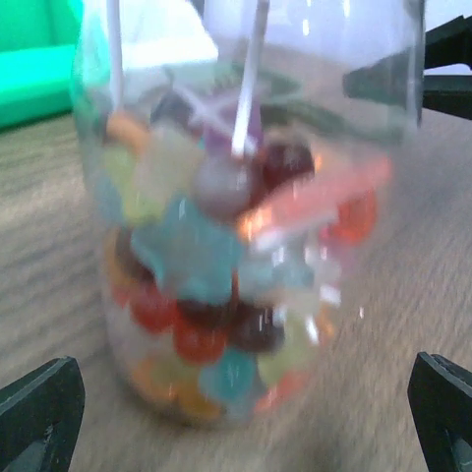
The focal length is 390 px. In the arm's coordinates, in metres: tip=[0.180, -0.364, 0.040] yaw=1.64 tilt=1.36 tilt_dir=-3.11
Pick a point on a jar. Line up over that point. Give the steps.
Jar: at (240, 226)
Going straight down, the gripper lands at: (246, 379)
Gap right in the image ~ -0.008 m
Gap up in the image ~ 0.003 m
Image right, in the arm's axes = (cos(yaw), sin(yaw)) = (cos(1.64), sin(1.64)) = (-0.069, 0.998)
Image up, in the arm's axes = (-sin(yaw), cos(yaw)) = (-0.998, -0.069)
Move = gap right * image right + gap up * image up = -0.008 * (-0.069, 0.998) + 0.003 * (-0.998, -0.069) = (-0.002, -0.008) m
New position = tip + move = (0.180, -0.364) + (-0.002, -0.008) = (0.178, -0.372) m
Distance to move = sqrt((-0.002)**2 + (-0.008)**2) = 0.008 m
Already lined up (within 0.02 m)? 0.008 < 0.02, so yes
